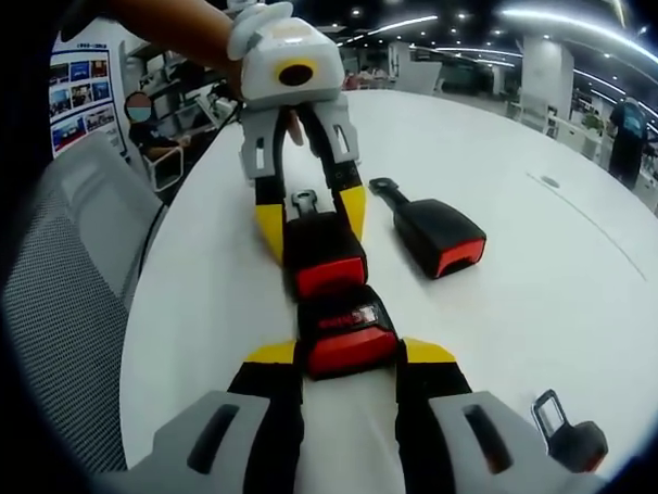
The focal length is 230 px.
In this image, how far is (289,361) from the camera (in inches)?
3.43

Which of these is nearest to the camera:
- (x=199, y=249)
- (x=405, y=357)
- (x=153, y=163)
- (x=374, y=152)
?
(x=405, y=357)

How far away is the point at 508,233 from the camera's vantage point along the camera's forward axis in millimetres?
179

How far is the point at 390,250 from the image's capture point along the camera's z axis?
0.184 metres

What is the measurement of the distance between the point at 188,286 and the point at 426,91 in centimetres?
153.6

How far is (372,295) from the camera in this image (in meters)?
0.130

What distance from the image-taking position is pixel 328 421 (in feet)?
0.306

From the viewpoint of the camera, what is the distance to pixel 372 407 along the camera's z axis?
0.317 ft

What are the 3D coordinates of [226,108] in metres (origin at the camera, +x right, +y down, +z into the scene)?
(-0.466, -0.615, 0.816)

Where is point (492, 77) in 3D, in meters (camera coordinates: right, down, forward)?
(3.385, -3.601, 2.889)

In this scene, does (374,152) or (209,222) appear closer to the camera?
(209,222)

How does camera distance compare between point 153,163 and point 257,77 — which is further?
point 153,163

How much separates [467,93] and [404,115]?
4899mm

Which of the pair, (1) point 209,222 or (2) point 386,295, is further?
(1) point 209,222

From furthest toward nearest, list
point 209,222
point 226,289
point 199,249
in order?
point 209,222
point 199,249
point 226,289

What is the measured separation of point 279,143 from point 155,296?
182 millimetres

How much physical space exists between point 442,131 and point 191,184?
554 millimetres

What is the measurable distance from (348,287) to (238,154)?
0.453 meters

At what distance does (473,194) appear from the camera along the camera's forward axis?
0.238 m

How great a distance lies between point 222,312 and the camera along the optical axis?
0.505 ft

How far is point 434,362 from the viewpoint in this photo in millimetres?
78

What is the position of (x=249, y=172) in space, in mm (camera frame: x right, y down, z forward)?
(-64, -60, 170)

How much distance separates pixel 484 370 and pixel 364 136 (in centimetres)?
46.6
